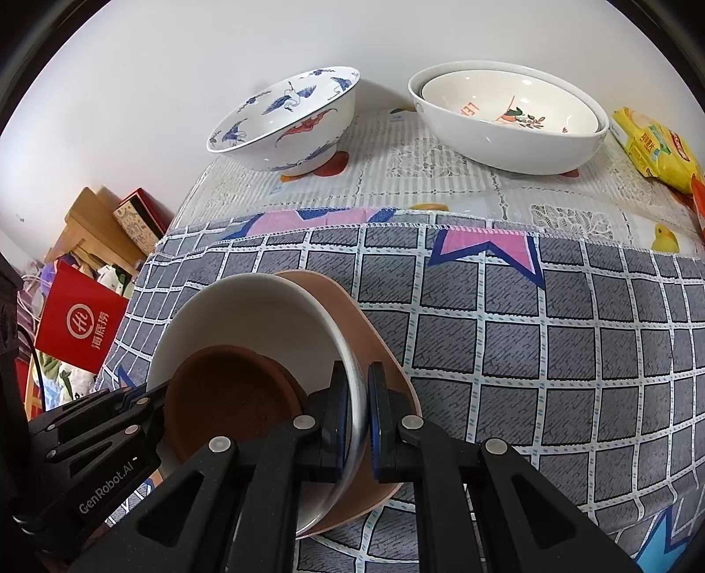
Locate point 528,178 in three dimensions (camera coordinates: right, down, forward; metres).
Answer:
(0.150, -0.107, 0.187)

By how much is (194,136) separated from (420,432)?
537mm

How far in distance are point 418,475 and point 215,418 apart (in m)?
0.10

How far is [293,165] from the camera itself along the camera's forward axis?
239 millimetres

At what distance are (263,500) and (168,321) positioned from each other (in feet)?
0.72

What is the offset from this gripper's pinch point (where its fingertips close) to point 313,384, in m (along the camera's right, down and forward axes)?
(-0.024, 0.006, 0.003)

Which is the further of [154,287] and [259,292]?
[154,287]

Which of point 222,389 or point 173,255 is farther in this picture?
point 173,255

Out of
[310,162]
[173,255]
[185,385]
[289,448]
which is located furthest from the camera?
[173,255]

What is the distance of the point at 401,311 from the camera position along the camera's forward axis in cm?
16.8

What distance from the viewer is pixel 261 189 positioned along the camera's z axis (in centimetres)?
28.3

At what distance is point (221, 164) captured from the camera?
358 millimetres

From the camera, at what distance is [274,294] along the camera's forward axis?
0.12 metres

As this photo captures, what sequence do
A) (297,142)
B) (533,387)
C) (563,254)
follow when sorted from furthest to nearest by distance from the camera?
(297,142), (563,254), (533,387)

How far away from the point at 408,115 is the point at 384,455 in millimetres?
350

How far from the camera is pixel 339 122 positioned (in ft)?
0.71

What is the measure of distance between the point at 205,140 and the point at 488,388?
0.53 metres

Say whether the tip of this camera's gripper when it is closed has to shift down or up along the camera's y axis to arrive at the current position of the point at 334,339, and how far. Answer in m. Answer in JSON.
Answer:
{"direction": "up", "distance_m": 0.023}

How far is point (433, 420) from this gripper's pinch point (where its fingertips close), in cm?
4.9

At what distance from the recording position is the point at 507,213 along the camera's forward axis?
0.566 feet

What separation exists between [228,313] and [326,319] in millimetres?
67

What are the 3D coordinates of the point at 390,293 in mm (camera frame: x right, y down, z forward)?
(21, -4, 174)

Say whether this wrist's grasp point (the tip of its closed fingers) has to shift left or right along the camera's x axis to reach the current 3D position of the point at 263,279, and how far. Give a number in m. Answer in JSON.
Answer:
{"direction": "left", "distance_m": 0.044}

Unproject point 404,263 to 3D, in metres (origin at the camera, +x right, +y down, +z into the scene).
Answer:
(0.031, -0.025, 0.178)

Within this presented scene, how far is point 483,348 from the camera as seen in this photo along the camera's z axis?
145 millimetres

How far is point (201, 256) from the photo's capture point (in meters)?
0.24

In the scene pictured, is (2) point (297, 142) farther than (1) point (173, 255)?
No
